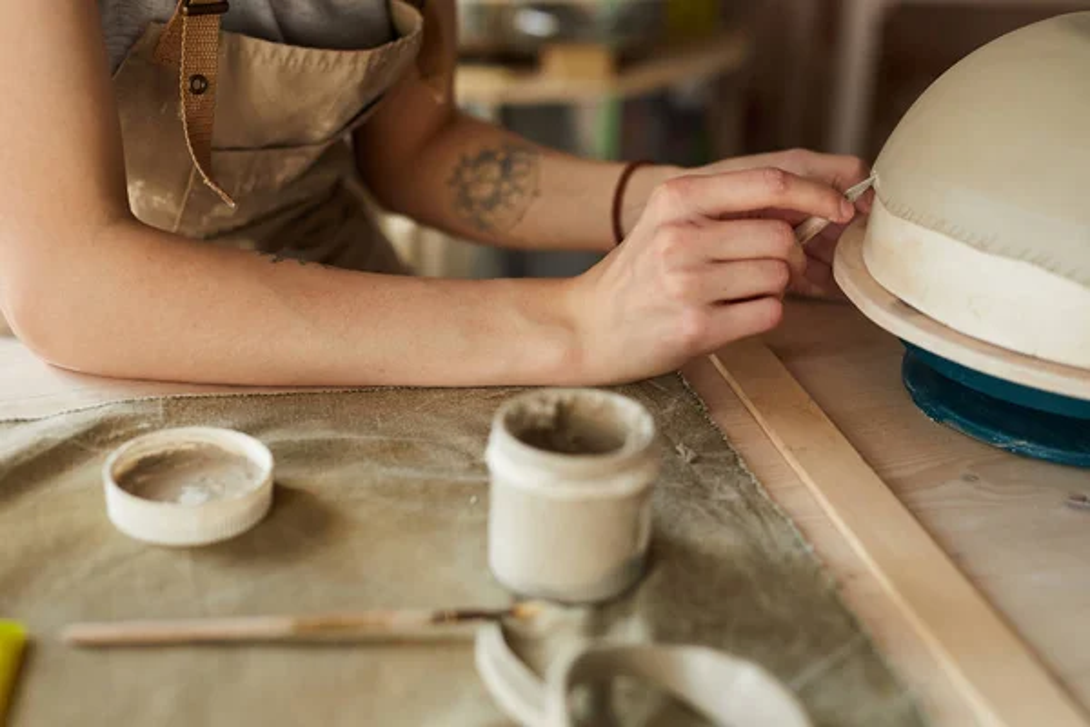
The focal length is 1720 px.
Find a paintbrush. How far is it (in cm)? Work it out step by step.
Position in the image: (287, 627)
Opposite edges: (62, 638), (542, 609)
Span in pixels = √((542 - 62)² + (638 - 609)²) = 481 px
Actual span ≈ 17.8 cm
Depth = focal length × actual span / span in pixels = 1720 × 17.8 / 481 = 63.7 cm
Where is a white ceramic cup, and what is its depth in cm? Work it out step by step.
Position in the image: (571, 493)
Opposite edges: (562, 600), (578, 389)
Span in pixels = √((578 - 562)² + (600 - 389)²) = 212 px
Actual span ≈ 8.0 cm
Depth = focal length × actual span / span in pixels = 1720 × 8.0 / 212 = 64.9 cm
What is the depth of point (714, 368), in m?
0.84
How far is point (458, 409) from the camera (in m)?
0.78
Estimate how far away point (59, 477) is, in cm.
72.1
